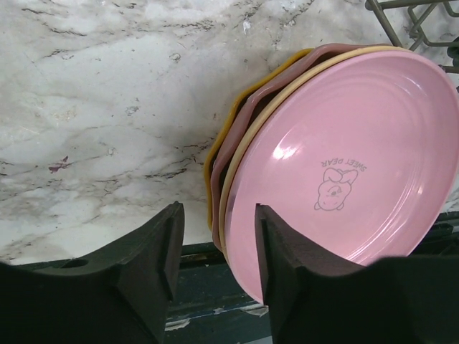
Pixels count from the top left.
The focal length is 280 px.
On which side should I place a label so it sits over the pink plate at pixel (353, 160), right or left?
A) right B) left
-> A) right
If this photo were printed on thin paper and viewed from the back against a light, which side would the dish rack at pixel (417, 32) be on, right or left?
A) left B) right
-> A) left
